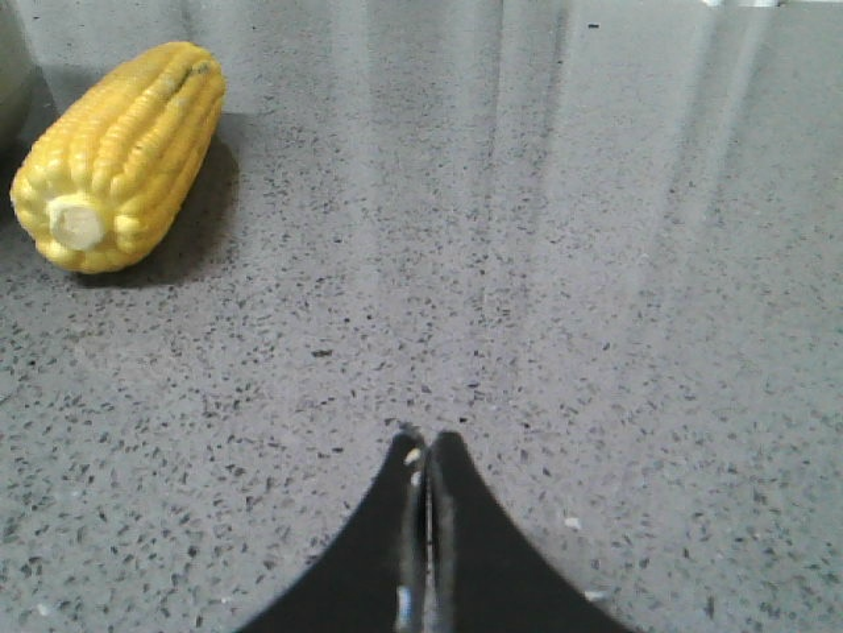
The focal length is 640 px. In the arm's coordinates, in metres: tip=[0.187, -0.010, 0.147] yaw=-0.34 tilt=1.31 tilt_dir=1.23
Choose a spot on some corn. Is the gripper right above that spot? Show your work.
Corn: at (100, 185)
Going straight down, the gripper lands at: (431, 592)
Error right in the image ≈ -0.099 m
Error up in the image ≈ 0.108 m
Image right, in the arm's axes = (cos(yaw), sin(yaw)) = (cos(-0.34), sin(-0.34)) = (0.943, -0.333)
Image up, in the arm's axes = (-sin(yaw), cos(yaw)) = (0.333, 0.943)
Move = error right * image right + error up * image up = -0.099 * (0.943, -0.333) + 0.108 * (0.333, 0.943) = (-0.057, 0.135) m
Target = tip + move = (0.187, -0.010) + (-0.057, 0.135) = (0.130, 0.125) m
Length of the move = sqrt((-0.057)^2 + 0.135^2) = 0.147 m
Lined up (within 0.02 m)? 0.147 >= 0.02, so no
